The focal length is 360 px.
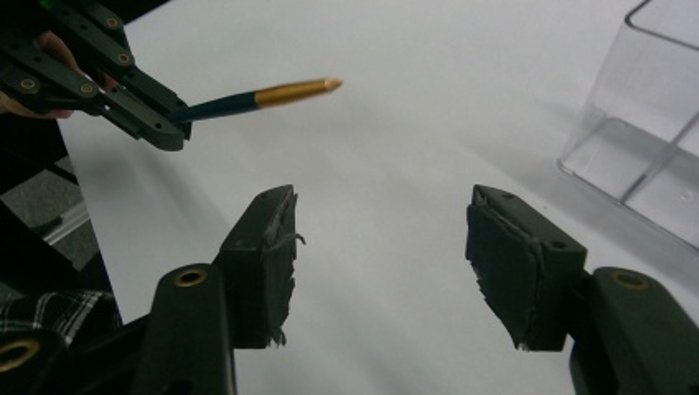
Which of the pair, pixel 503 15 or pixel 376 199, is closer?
pixel 376 199

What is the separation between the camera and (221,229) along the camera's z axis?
10.24 inches

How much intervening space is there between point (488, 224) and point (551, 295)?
0.022 metres

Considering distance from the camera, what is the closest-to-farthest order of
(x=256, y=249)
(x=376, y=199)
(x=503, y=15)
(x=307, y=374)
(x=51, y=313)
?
(x=256, y=249), (x=307, y=374), (x=376, y=199), (x=51, y=313), (x=503, y=15)

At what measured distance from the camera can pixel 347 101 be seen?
0.300 m

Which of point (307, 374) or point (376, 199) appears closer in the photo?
point (307, 374)

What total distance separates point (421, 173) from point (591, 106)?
103mm

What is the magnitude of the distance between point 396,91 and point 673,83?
0.180 meters

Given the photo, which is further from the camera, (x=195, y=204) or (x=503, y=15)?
(x=503, y=15)

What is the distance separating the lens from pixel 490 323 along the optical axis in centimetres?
19.0

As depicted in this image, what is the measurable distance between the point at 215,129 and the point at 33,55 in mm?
149

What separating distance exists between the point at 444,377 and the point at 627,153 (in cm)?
17.7

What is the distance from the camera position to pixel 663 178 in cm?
20.9

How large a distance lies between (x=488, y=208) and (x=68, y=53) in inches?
9.53

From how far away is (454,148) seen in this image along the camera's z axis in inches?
9.94

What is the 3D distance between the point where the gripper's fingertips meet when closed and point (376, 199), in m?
0.133

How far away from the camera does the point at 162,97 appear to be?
19.7cm

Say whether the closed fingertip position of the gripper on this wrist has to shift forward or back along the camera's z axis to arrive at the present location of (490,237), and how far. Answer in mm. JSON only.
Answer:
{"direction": "back", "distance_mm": 23}

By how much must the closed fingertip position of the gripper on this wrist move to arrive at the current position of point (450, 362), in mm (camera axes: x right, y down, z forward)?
(44, 77, 73)

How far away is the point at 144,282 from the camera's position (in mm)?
250

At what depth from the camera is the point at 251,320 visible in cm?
7.4

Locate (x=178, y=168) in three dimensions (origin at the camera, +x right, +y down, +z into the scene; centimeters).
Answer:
(-14.2, -2.5, 30.0)

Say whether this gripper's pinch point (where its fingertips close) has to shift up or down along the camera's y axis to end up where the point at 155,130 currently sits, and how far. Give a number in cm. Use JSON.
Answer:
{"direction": "up", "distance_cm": 4.3}

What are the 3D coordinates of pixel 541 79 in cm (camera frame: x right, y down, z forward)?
(14.6, -9.0, 26.8)

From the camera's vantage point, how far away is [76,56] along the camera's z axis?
0.670 ft

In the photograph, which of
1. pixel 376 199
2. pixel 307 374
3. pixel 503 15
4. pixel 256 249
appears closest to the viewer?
pixel 256 249

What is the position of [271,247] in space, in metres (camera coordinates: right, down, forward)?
(-0.016, 0.011, 0.076)
